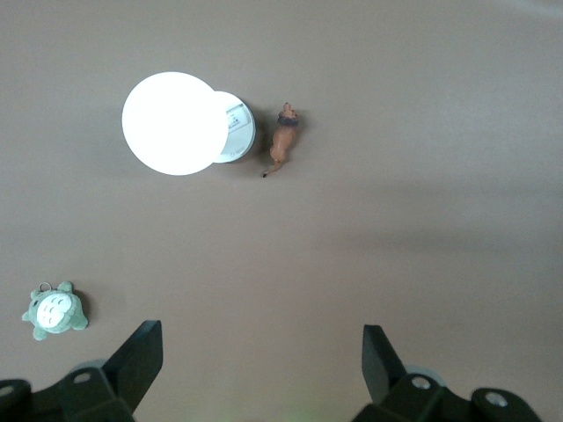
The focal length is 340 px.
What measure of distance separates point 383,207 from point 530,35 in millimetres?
371

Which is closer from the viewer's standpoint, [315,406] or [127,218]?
[127,218]

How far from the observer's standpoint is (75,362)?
700 millimetres

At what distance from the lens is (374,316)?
2.169 feet

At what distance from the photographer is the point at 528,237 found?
624mm

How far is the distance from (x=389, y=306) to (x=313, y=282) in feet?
0.51

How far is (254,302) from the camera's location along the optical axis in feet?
2.17

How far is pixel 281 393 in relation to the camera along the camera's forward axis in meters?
0.70

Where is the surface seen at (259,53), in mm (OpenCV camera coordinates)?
(-43, -276, 579)

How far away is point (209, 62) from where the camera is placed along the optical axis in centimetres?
58.4

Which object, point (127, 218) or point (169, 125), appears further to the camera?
point (127, 218)

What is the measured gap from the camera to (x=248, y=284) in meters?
0.66

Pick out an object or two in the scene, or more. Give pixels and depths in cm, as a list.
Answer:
- grey-green plush toy [53,309]: 61.4 cm

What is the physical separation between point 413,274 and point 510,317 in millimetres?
213

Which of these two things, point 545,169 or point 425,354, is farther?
point 425,354

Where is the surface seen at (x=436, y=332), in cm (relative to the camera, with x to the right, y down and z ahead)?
(29.9, 23.1, 66.4)

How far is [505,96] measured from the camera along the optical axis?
1.904ft

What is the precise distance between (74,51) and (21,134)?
0.18 meters
